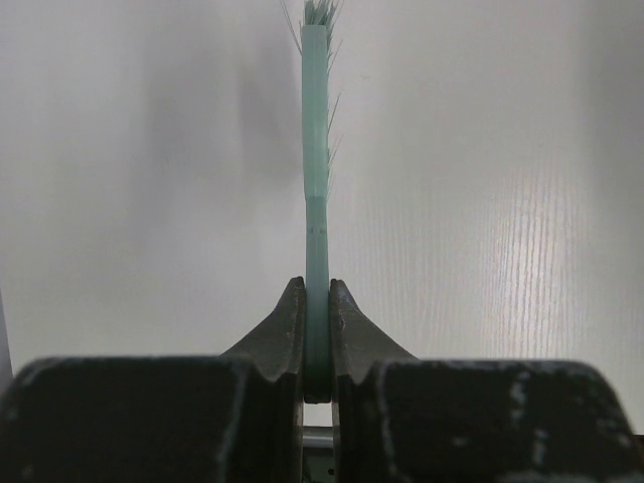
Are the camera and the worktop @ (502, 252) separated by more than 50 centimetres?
No

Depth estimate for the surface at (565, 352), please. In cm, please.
30.7 centimetres

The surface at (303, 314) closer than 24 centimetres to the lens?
Yes

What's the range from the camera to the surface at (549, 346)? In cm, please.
30.8 centimetres

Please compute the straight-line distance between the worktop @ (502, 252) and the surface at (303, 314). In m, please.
0.237 metres

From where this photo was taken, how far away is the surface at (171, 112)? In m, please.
0.322 metres

